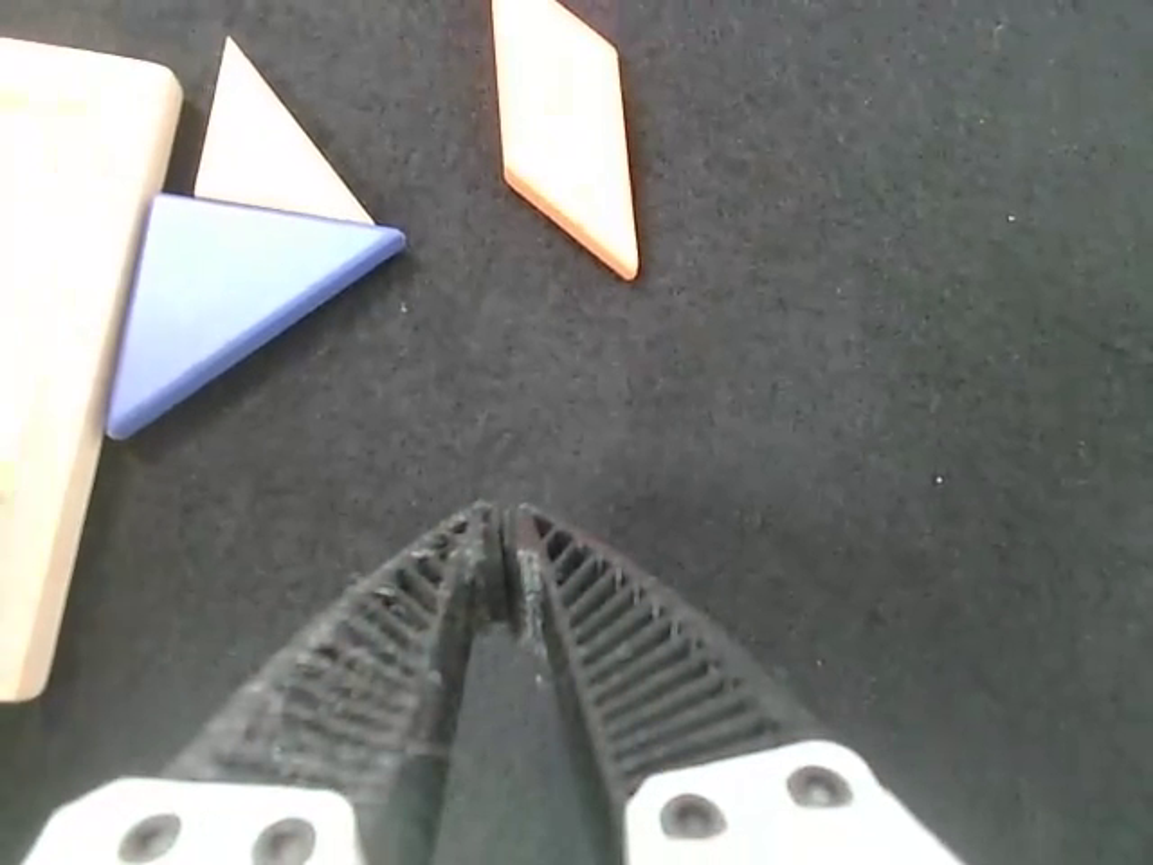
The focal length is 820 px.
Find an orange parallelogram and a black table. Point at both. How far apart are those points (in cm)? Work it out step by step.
Orange parallelogram: pixel (568, 127), depth ≈ 17.3 cm
Black table: pixel (865, 361), depth ≈ 17.5 cm
Gap across the image ≈ 8.0 cm
Depth gap = 17.5 - 17.3 = 0.2 cm
Straight-line distance = sqrt(gap across the image^2 + depth gap^2) = sqrt(8.0^2 + 0.2^2) = 8.0 cm
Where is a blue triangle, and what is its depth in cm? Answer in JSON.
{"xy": [218, 298], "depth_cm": 15.6}
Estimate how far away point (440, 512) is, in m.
0.162
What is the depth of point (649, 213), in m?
0.175
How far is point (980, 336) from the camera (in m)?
0.178
